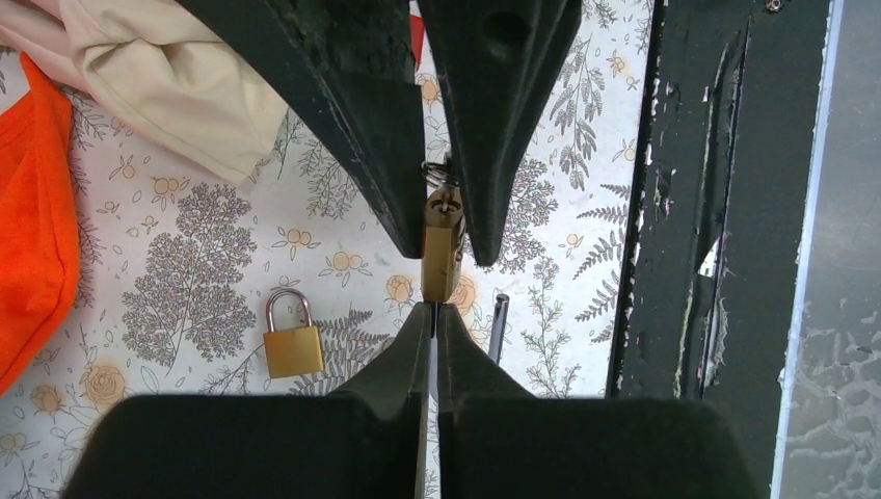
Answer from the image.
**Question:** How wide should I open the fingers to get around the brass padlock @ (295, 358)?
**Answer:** 3.6 cm

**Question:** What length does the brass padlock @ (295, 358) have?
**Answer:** 5.9 cm

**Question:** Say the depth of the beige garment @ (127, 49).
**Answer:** 23.4 cm

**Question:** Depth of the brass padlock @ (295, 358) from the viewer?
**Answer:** 29.6 cm

